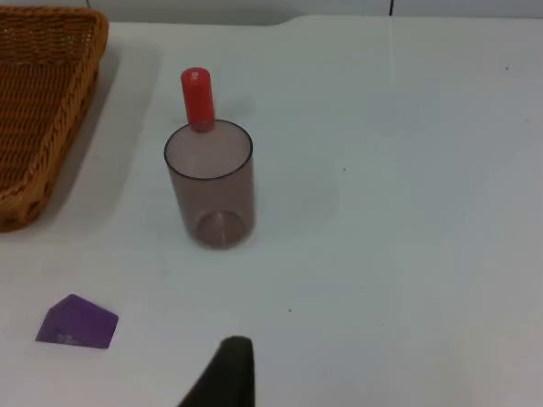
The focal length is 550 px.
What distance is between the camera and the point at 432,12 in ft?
2.421

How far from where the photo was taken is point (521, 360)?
407 mm

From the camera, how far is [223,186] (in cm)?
42.4

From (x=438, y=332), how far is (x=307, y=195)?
0.579 ft

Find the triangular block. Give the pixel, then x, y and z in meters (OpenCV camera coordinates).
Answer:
[77, 322], at (-0.153, 0.094, 0.439)

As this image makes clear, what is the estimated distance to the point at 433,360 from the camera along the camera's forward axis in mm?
409

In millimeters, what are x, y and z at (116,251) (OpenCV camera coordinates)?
(-136, 42, 489)

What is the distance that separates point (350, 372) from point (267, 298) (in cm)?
9.0

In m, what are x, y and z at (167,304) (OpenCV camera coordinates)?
(-0.084, 0.082, 0.450)

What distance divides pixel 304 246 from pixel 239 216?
65 mm

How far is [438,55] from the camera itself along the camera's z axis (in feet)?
2.236

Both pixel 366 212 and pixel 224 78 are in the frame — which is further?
pixel 224 78

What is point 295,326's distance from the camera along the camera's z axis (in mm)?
433

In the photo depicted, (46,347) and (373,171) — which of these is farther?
(373,171)

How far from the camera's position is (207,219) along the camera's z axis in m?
0.454

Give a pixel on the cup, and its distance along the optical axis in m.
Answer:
(209, 183), 0.418 m

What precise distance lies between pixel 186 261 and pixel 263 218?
81 millimetres

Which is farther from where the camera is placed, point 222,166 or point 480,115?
point 480,115

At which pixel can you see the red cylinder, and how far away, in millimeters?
[198, 99], 564 millimeters

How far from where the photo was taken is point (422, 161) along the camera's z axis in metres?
0.555
